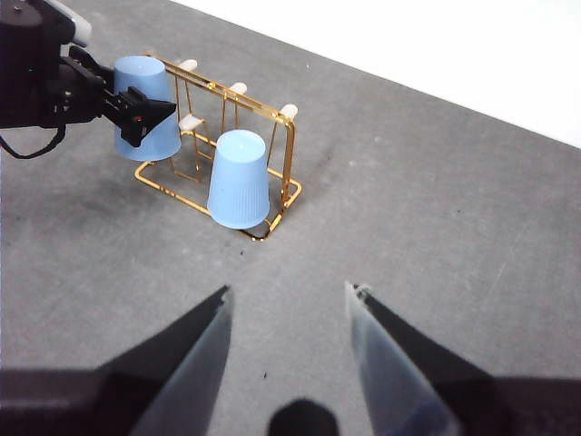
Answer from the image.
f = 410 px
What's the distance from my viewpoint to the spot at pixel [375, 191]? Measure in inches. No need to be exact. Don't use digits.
Twenty-six inches.
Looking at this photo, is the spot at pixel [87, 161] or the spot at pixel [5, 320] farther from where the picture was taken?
The spot at pixel [87, 161].
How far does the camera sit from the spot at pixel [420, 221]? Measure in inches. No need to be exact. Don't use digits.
Twenty-four inches.
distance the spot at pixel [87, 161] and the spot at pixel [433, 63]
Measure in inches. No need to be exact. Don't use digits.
Twenty-five inches.
